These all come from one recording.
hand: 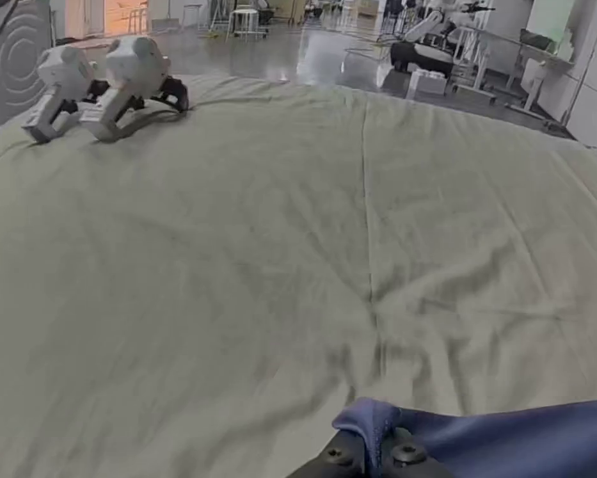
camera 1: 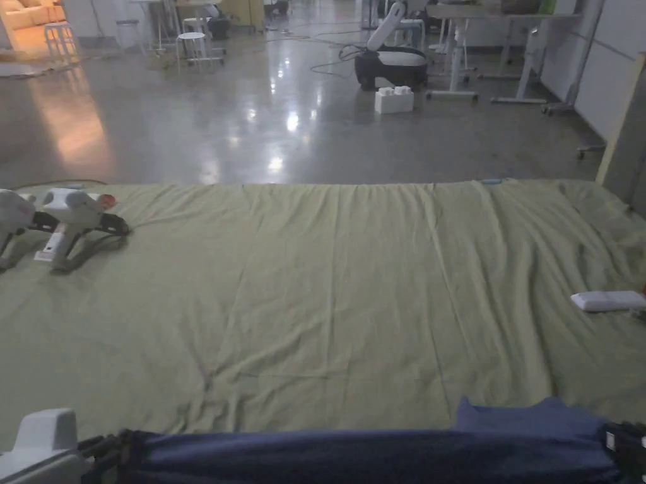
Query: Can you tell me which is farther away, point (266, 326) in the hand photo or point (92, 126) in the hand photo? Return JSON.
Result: {"value": "point (92, 126) in the hand photo"}
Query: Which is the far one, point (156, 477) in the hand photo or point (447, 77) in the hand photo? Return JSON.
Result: {"value": "point (447, 77) in the hand photo"}
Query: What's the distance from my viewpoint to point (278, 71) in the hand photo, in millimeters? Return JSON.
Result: {"value_mm": 3363}
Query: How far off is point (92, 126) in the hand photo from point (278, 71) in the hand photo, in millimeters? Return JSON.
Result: {"value_mm": 3128}
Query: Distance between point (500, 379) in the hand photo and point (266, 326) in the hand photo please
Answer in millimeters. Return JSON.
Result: {"value_mm": 209}
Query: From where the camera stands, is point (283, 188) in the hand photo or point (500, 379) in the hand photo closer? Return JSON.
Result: {"value": "point (500, 379) in the hand photo"}
